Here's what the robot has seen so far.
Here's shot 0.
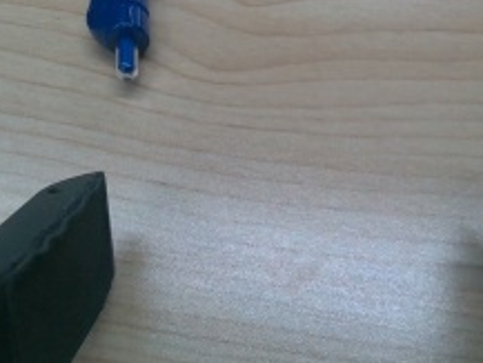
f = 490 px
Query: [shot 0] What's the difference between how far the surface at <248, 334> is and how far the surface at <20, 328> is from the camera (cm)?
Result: approx. 4 cm
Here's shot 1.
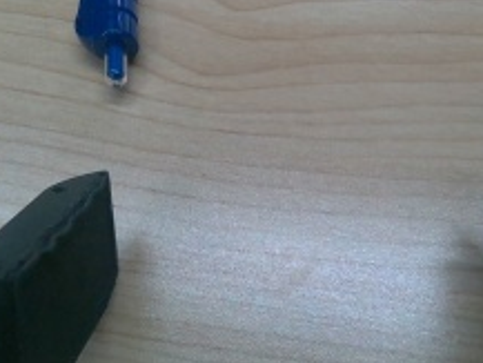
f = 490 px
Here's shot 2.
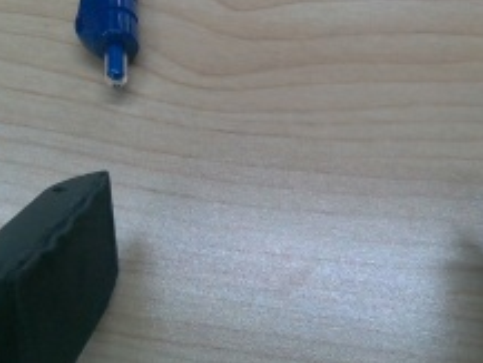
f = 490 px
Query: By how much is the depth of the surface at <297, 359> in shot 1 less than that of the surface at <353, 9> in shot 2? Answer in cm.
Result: 4 cm
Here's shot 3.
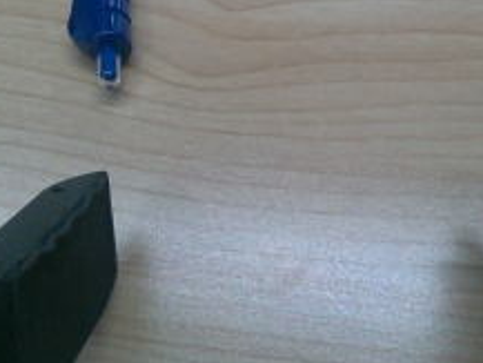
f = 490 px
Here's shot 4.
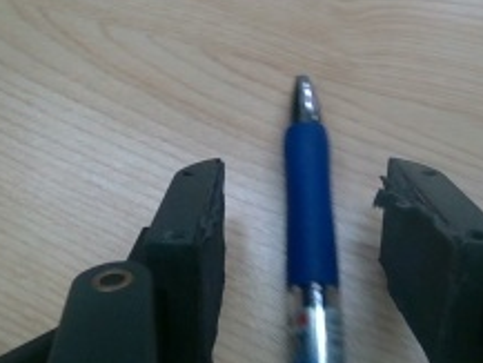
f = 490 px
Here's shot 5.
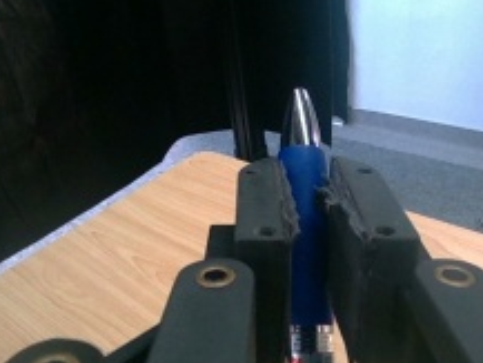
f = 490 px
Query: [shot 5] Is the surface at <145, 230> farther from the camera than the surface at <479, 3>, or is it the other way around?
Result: the surface at <479, 3>
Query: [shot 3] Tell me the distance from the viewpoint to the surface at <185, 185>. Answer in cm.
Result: approx. 12 cm
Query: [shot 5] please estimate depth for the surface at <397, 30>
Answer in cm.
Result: approx. 173 cm
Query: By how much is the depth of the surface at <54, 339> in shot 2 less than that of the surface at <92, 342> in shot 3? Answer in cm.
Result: 3 cm
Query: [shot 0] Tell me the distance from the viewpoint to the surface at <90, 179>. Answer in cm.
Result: approx. 9 cm
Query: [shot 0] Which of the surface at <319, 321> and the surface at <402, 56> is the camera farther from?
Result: the surface at <402, 56>
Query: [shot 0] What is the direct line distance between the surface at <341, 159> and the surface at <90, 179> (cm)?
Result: approx. 6 cm
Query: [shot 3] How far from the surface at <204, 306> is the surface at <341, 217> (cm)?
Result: approx. 4 cm
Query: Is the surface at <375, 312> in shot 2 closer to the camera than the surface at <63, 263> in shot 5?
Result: yes
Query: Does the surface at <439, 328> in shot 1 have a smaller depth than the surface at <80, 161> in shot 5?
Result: yes
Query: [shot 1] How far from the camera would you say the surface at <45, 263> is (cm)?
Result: approx. 7 cm
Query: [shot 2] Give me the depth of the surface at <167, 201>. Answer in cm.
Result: approx. 11 cm
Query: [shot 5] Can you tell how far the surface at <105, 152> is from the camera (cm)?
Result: approx. 143 cm
